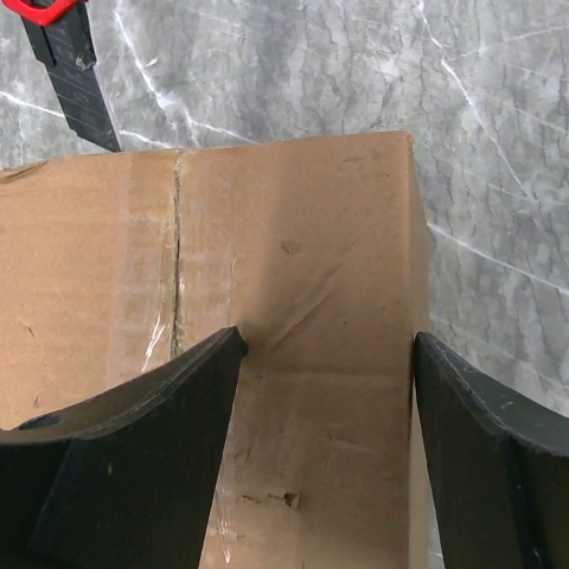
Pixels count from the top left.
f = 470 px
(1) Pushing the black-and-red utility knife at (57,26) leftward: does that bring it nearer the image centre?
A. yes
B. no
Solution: B. no
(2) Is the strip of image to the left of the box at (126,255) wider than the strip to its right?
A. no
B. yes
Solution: A. no
